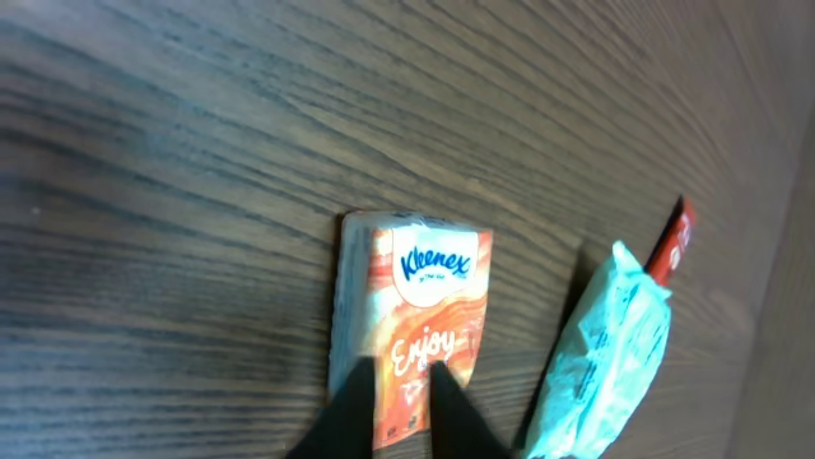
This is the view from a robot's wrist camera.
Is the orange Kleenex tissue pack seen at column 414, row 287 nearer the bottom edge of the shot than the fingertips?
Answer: no
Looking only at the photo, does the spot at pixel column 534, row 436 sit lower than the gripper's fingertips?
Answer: yes
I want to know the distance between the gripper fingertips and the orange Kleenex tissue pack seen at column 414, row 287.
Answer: 3.6 cm
